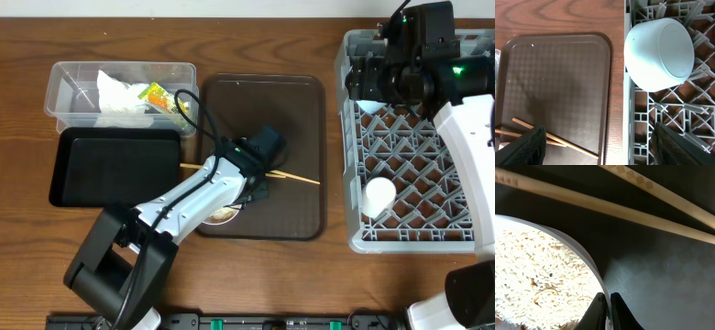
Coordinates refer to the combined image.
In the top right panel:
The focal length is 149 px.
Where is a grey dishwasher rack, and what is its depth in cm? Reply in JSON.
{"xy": [690, 119], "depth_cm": 27.2}
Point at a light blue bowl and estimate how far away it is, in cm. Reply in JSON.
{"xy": [660, 52], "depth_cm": 19.9}
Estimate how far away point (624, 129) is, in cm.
22.3
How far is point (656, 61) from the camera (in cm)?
20.1
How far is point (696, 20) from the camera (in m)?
0.29
